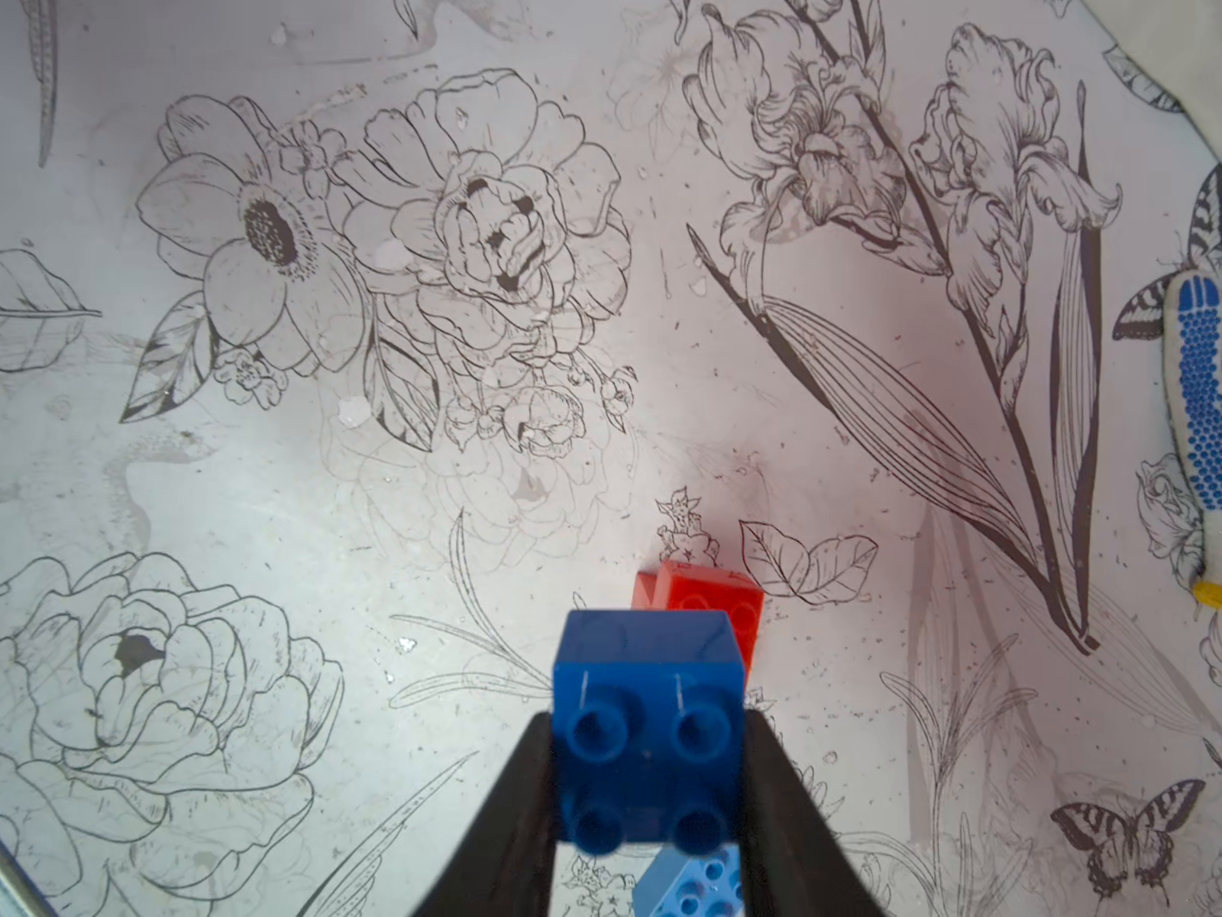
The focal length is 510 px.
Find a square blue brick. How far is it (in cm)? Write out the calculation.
Pixel: (651, 670)
Opposite edges: (554, 732), (742, 733)
Size in pixels = sqrt((742 - 554)**2 + (733 - 732)**2) = 188 px
True size ~ 3.0 cm
Depth = focal length * true size / size in pixels = 510 * 3.0 / 188 = 8.1 cm
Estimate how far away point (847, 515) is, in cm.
23.1
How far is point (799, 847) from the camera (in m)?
0.064
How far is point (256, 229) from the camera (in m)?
0.188
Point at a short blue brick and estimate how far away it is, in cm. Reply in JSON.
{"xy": [686, 886], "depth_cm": 20.5}
